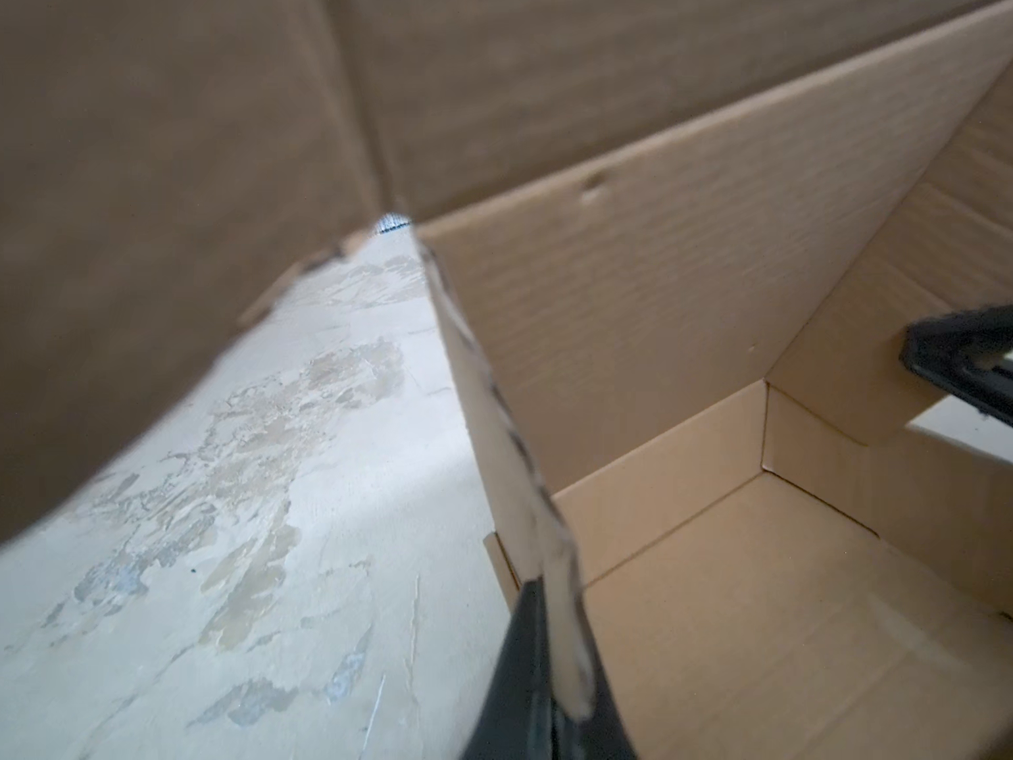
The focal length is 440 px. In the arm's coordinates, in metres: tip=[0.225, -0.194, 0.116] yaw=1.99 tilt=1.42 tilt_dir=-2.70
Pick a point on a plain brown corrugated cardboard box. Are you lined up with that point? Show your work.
Plain brown corrugated cardboard box: at (796, 618)
Going straight down, the gripper lands at: (584, 758)
Error right in the picture ≈ 0.088 m
Error up in the picture ≈ 0.037 m
Picture right, in the arm's axes = (cos(yaw), sin(yaw)) = (cos(1.99), sin(1.99)) = (-0.407, 0.913)
Picture up, in the arm's axes = (-sin(yaw), cos(yaw)) = (-0.913, -0.407)
Move = error right × picture right + error up × picture up = 0.088 × (-0.407, 0.913) + 0.037 × (-0.913, -0.407) = (-0.070, 0.065) m
New position = tip + move = (0.225, -0.194) + (-0.070, 0.065) = (0.155, -0.129) m
Distance to move = √((-0.070)² + 0.065²) = 0.096 m
Lined up (within 0.02 m)? 0.096 ≥ 0.02, so no
